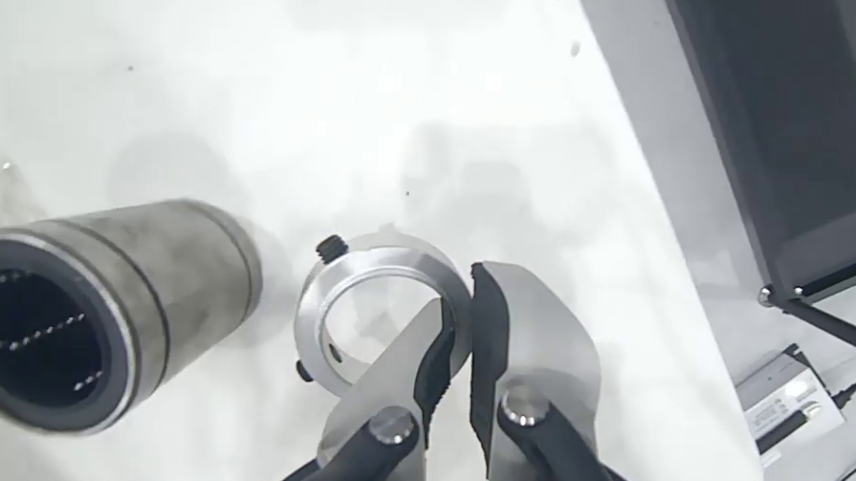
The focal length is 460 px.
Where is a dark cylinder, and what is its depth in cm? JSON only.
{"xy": [62, 321], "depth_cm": 11.9}
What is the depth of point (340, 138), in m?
0.149
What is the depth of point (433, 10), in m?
0.136
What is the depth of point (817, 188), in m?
0.673
